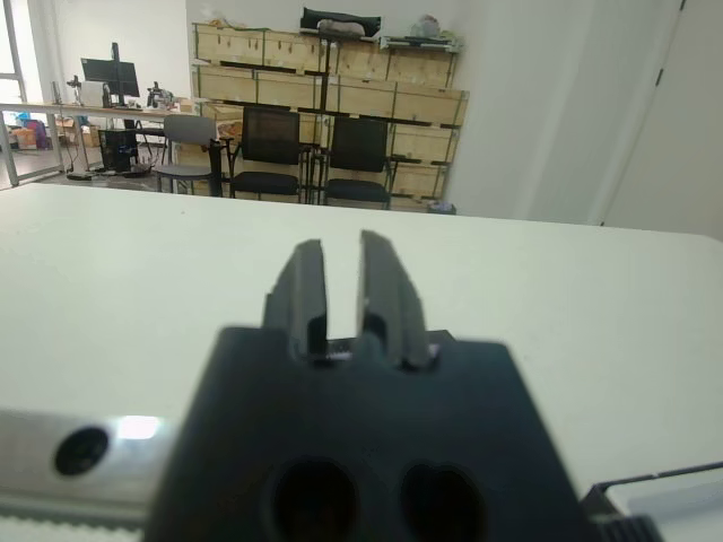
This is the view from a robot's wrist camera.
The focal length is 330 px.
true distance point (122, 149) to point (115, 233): 296.7 centimeters
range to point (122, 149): 276.2 centimeters
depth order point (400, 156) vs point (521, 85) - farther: point (400, 156)
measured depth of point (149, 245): 39.9 centimeters
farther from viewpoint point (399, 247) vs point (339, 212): point (339, 212)
